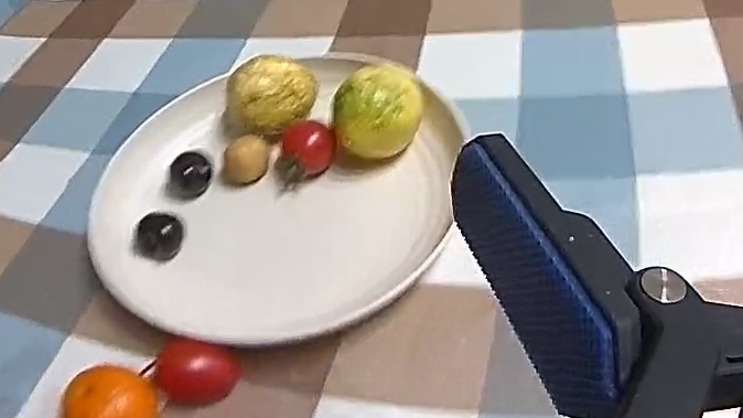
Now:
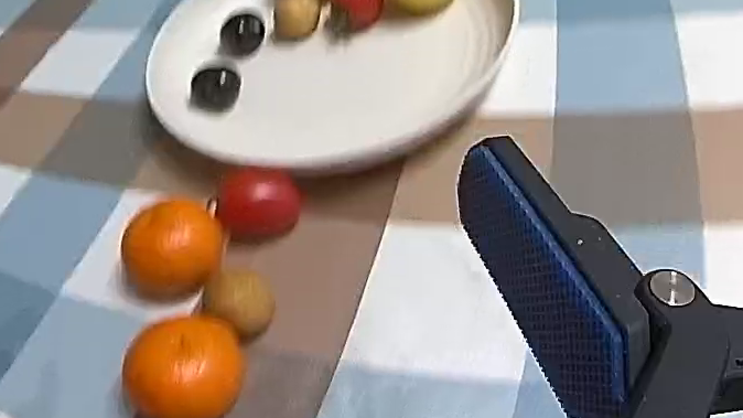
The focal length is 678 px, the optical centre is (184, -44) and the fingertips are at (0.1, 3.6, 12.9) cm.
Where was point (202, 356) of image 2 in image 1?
out of view
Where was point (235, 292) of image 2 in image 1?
out of view
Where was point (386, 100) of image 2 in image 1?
[330, 264]
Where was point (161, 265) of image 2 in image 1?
out of view
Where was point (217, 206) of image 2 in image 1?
[154, 372]
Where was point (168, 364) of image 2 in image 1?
out of view
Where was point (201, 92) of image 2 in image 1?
[144, 240]
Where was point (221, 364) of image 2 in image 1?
out of view
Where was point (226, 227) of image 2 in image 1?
[163, 392]
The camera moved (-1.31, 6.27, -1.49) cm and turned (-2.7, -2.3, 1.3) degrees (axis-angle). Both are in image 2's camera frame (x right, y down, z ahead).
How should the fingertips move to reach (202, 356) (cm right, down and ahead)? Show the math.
Match in image 1: out of view, so can't triangulate
Depth ≈ 20.6 cm
Right of the camera ≈ 0.6 cm
Down from the camera ≈ 13.9 cm
From the fingertips = (right, down, depth) - fingertips = (0.6, 13.9, 20.6) - (0.1, 3.6, 12.9) = (0.5, 10.3, 7.7) cm
Between the fingers? no
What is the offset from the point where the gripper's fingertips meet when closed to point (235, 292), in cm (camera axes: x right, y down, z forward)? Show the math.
Match in image 1: out of view, so can't triangulate
Depth ≈ 23.7 cm
Right of the camera ≈ 1.9 cm
Down from the camera ≈ 12.9 cm
From the fingertips = (right, down, depth) - fingertips = (1.9, 12.9, 23.7) - (0.1, 3.6, 12.9) = (1.8, 9.3, 10.8) cm
Between the fingers? no
